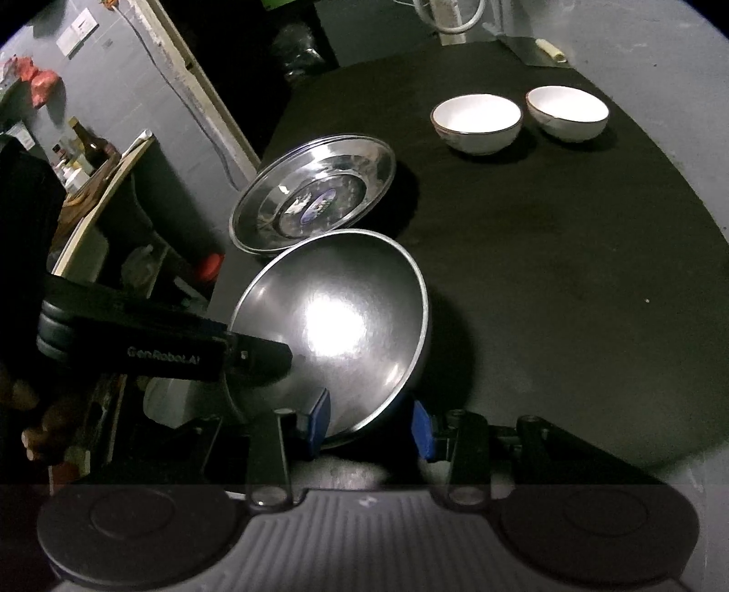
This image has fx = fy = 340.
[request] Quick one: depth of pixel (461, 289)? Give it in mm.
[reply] About 216 millimetres
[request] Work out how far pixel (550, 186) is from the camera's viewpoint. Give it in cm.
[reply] About 23.7 centimetres
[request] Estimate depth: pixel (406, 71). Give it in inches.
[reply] About 17.3 inches
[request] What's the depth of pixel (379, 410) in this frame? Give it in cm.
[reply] About 13.3 centimetres
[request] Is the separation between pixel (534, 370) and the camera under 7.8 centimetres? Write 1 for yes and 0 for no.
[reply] 0
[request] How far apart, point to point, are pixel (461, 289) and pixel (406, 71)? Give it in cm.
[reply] About 43.8 centimetres
